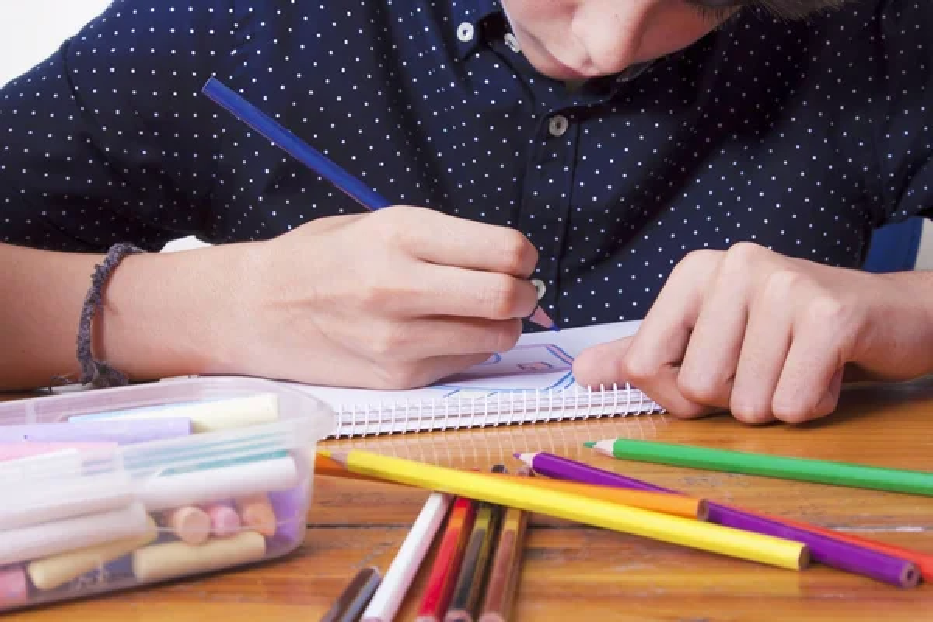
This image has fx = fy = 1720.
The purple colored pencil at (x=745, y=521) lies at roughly 53.2 cm from the camera.
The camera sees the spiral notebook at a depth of 72.3 cm.
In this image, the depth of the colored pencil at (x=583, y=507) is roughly 53.5 cm.
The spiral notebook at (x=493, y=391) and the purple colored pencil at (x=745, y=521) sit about 20.7 cm from each other.
